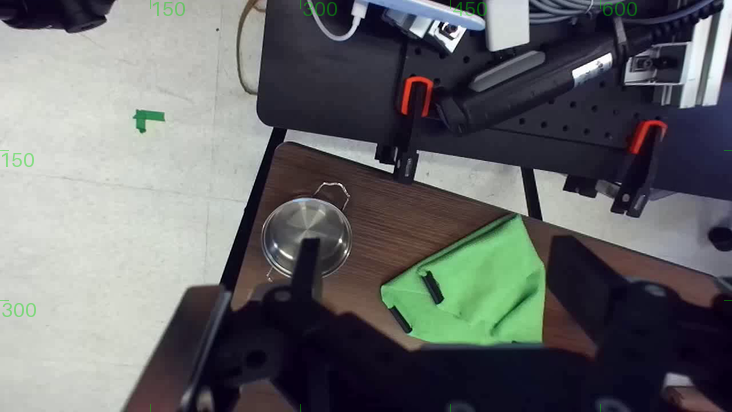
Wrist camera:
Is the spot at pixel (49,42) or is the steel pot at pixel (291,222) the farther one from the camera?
spot at pixel (49,42)
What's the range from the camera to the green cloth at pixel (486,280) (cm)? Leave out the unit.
52.6
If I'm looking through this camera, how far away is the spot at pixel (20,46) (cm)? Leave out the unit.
99.9
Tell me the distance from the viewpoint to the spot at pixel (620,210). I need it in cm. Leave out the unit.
47.5
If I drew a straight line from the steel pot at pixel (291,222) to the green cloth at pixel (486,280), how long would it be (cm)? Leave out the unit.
25.1
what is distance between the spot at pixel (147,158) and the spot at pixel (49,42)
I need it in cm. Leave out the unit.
33.5
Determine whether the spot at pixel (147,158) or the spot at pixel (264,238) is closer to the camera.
spot at pixel (264,238)
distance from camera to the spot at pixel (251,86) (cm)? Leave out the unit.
107.7
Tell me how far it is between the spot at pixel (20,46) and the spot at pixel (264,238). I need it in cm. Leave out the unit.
98.3
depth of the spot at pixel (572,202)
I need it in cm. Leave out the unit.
123.7
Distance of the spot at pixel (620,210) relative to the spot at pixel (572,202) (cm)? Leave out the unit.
82.6
